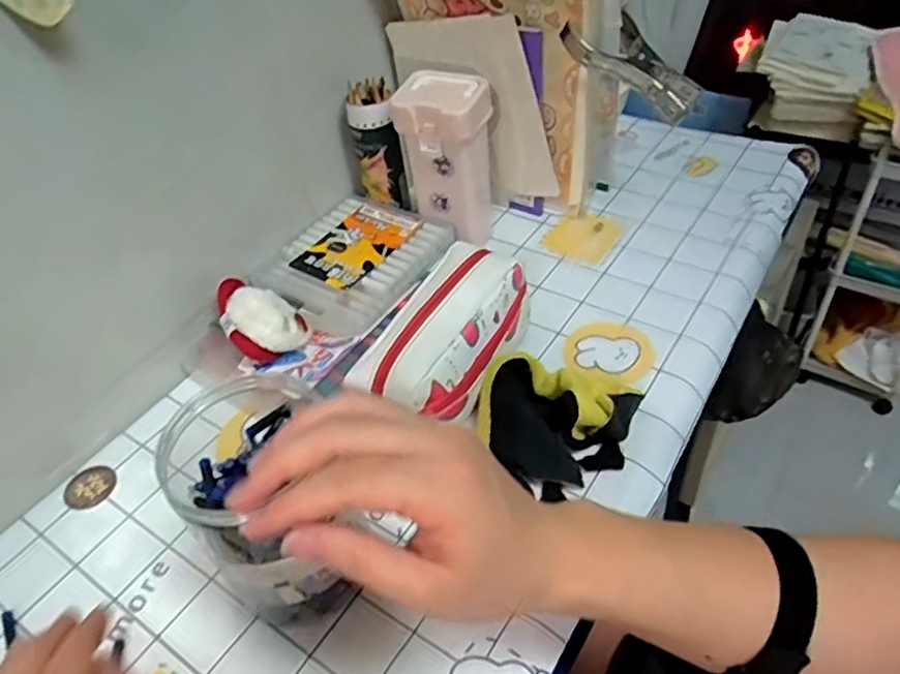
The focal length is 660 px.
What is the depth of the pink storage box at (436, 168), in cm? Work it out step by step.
Endpoints: (459, 73), (459, 240)
Real size ≈ 16.6 cm
Size in the image = 240 - 73 = 167 px
Depth = focal length × real size / size in the image = 660 × 16.6 / 167 = 65.6 cm
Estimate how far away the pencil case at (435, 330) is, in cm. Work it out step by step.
Endpoints: (517, 261), (399, 403)
Real size ≈ 15.4 cm
Size in the image = √((517 - 399)² + (403 - 261)²) = 185 px
Depth = focal length × real size / size in the image = 660 × 15.4 / 185 = 54.9 cm
